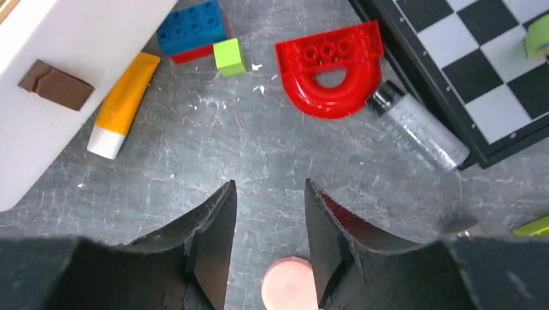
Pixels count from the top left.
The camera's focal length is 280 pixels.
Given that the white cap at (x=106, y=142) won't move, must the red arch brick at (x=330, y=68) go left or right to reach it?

left

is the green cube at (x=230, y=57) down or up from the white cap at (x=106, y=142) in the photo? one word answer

up

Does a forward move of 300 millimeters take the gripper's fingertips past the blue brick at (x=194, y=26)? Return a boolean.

True

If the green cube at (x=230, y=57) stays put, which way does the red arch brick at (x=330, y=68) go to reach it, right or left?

left

